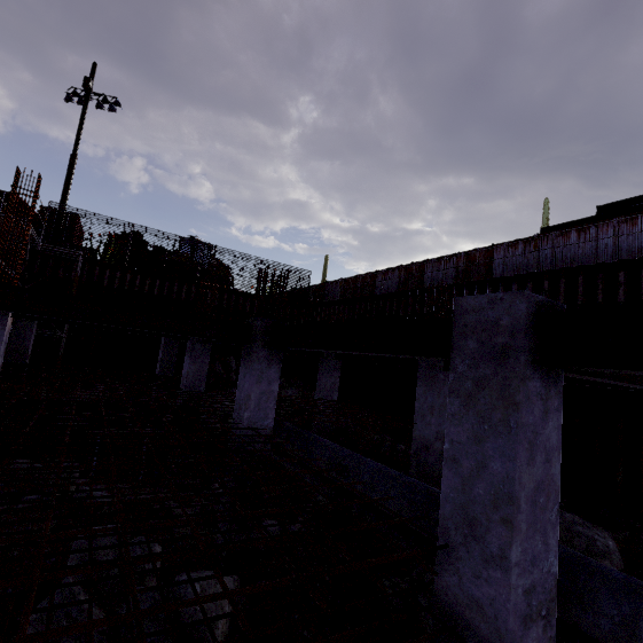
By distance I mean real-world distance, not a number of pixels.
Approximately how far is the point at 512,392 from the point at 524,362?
0.23 meters

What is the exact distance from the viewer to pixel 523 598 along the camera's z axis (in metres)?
2.56

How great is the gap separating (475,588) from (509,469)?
2.97 ft

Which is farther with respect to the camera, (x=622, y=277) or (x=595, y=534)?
(x=622, y=277)

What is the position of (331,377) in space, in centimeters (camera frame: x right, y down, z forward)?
(40, 209, 1377)

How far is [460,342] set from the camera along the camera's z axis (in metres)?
3.10

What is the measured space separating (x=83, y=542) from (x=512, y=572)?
5889mm

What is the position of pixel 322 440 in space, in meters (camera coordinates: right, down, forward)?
(0.04, 2.71, 8.45)

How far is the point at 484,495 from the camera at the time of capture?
2.73m

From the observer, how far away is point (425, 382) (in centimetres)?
971

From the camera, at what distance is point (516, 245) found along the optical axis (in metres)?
15.8

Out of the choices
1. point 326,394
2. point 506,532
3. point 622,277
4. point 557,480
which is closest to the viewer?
point 506,532

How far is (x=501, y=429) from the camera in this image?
270 cm

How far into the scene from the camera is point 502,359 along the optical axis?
2.77m

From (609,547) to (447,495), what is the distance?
20.7 feet

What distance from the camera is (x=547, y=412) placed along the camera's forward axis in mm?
2813

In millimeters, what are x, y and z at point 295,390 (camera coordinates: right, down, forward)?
(-1502, 3978, 21376)

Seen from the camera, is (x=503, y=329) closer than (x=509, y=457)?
No

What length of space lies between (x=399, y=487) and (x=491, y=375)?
4.00m

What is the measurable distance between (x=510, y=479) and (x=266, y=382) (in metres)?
4.98

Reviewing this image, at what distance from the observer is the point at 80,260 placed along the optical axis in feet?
57.1

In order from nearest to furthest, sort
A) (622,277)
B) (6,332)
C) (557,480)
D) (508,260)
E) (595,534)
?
(557,480)
(595,534)
(6,332)
(622,277)
(508,260)

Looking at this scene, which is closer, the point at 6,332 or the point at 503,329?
the point at 503,329
